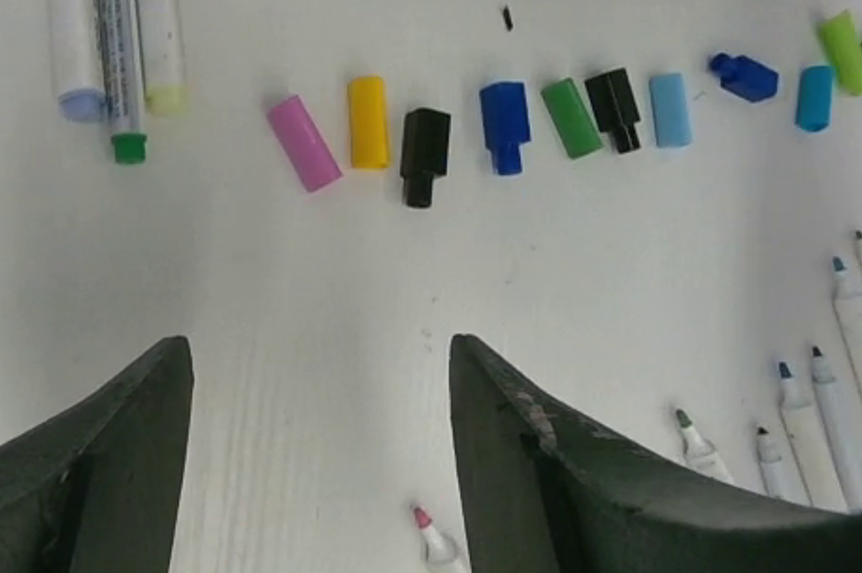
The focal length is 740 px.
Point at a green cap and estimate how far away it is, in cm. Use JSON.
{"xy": [568, 112], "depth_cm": 28.4}
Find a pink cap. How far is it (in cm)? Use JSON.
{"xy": [295, 130], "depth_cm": 23.7}
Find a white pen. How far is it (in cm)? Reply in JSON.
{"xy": [861, 325], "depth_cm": 34.8}
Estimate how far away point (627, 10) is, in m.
0.31
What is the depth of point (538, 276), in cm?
28.0
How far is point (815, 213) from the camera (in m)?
0.35
